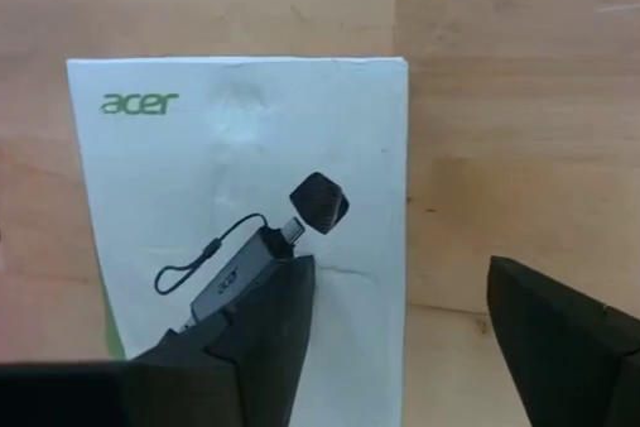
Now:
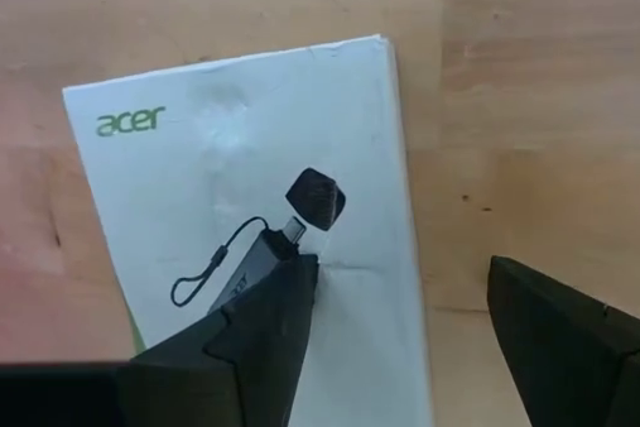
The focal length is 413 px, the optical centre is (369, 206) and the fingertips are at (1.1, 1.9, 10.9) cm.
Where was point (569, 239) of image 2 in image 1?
[505, 240]
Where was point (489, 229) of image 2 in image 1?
[433, 229]
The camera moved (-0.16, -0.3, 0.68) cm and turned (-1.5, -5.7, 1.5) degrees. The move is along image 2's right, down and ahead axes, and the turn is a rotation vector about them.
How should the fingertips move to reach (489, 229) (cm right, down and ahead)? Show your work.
Match in image 1: (433, 229)
Lens distortion: small
Without the rotation = (433, 229) rotated by (1.5, 5.7, -1.5) degrees = (476, 216)
Shift in x = 476 − 489 = -13 px
Pixels from centre = 476 − 369 = 107 px
Depth = (focal length × move right − pixels from centre × move ahead) ÷ shift = (413 × (-0.16) − 107 × 0.68) ÷ (-13) = (-66.08 − 72.76) ÷ (-13) = -138.84 ÷ (-13) = 10.7 cm
Right of the camera = (x − centre x) × depth ÷ focal length = (489 − 369) × 10.7 ÷ 413 = 3.1 cm
Down from the camera = (y − centre y) × depth ÷ focal length = (229 − 206) × 10.7 ÷ 413 = 0.6 cm
From the fingertips = (right, down, depth) − fingertips = (3.1, 0.6, 10.7) − (1.1, 1.9, 10.9) = (2.0, -1.3, -0.2) cm
Is that point where the fingertips would close? maybe
